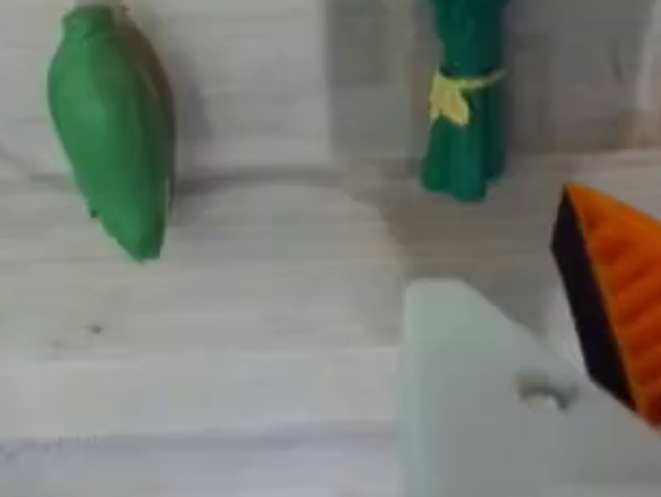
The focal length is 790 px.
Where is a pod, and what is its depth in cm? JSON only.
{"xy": [109, 124], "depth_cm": 24.8}
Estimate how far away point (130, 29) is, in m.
0.256
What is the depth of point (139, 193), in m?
0.261
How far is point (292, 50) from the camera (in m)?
0.275
